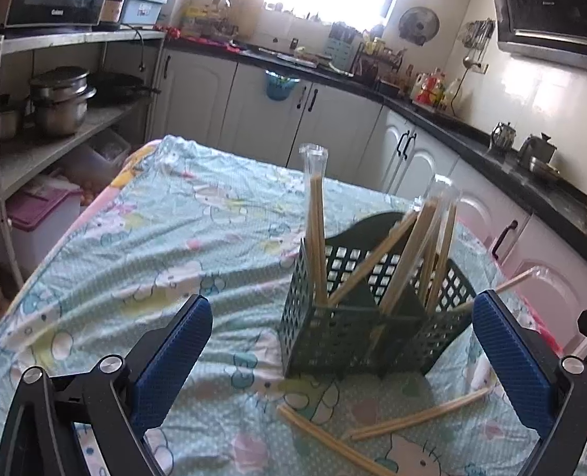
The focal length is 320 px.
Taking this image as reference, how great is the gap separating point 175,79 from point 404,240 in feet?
5.30

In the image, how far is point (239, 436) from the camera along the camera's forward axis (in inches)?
8.98

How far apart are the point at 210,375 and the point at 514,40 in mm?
1874

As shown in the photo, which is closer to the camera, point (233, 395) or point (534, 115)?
point (233, 395)

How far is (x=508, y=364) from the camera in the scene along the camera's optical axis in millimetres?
76

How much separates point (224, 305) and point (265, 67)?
57.52 inches

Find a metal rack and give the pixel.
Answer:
(43, 156)

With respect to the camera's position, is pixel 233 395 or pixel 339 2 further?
pixel 339 2

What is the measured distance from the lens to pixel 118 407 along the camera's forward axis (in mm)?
57

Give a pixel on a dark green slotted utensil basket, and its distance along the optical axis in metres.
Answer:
[338,338], 0.270 metres

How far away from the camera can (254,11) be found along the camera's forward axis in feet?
5.58

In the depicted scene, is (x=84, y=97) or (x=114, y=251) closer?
(x=114, y=251)

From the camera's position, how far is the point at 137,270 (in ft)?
1.13

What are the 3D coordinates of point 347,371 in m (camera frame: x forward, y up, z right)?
(0.307, -0.138, 0.051)

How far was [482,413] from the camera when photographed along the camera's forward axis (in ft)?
0.93

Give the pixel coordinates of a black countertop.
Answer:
(545, 191)

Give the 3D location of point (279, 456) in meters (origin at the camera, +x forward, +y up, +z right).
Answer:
(0.221, -0.181, -0.018)

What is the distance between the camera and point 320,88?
154.4 cm

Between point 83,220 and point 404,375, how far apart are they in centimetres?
45.9

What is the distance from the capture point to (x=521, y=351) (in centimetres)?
6.9
